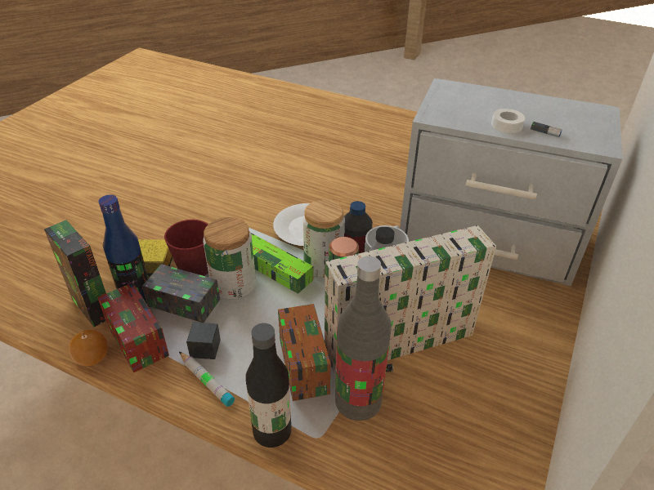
distance camera to the block at (203,340): 969 mm
distance camera to the box at (181,292): 1039 mm
distance camera to the bottle at (362,346): 788 mm
distance camera to the surface at (629,145): 1206 mm
distance camera to the surface at (486,226): 1106 mm
distance camera to the surface at (623,168): 1172 mm
line length the surface at (445,224) to the block at (203,340): 513 mm
